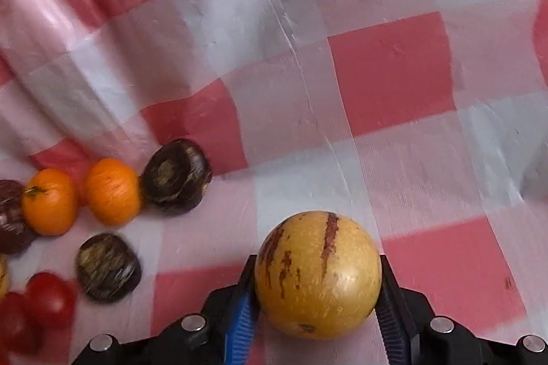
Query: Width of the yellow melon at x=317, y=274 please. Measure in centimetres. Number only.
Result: 4.0
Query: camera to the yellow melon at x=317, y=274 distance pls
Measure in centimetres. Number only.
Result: 8.9
